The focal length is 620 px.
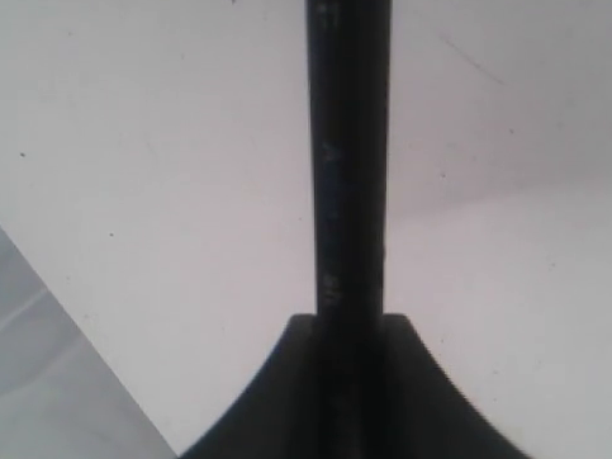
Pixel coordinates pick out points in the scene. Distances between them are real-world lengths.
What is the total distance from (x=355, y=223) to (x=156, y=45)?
110mm

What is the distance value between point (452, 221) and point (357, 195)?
0.068 meters

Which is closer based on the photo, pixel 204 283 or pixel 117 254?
pixel 204 283

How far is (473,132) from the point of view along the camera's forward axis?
13.2cm

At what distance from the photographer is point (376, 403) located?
10.2 centimetres

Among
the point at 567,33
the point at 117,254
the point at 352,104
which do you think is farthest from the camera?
the point at 117,254

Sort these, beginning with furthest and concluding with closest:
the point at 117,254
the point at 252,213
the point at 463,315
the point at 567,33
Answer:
the point at 117,254 → the point at 252,213 → the point at 463,315 → the point at 567,33

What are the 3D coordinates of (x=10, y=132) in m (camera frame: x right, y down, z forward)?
(-0.115, -0.038, 0.251)

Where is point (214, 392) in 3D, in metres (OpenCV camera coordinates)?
(-0.040, 0.071, 0.281)

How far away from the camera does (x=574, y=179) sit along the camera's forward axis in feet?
0.410

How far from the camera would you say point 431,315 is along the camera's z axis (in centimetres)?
17.3

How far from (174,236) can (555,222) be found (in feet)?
0.451

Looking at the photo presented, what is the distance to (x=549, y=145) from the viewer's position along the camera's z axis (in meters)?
0.124

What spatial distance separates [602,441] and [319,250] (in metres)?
0.114

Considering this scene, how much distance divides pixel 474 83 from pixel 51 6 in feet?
0.442

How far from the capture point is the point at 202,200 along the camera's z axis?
204 mm

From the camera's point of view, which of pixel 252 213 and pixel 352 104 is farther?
pixel 252 213

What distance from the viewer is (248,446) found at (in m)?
0.076

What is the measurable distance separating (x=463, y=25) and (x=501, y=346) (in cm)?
8.6

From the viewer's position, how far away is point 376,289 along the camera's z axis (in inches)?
3.76

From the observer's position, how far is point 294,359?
0.322ft

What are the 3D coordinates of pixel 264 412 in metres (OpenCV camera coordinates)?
(-0.005, 0.024, 0.084)

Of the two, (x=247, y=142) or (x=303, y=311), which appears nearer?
(x=247, y=142)
